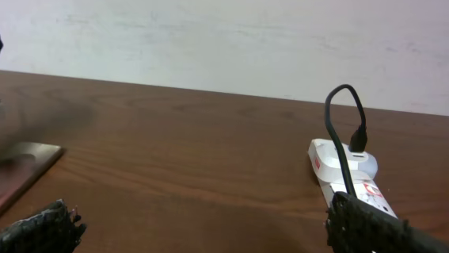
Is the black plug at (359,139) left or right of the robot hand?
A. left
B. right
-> B. right
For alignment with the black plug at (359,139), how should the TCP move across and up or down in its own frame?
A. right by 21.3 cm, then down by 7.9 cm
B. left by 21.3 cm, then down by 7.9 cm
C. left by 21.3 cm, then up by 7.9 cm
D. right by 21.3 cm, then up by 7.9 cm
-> A. right by 21.3 cm, then down by 7.9 cm
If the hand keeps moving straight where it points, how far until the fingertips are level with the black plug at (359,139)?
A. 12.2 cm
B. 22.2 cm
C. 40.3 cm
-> B. 22.2 cm
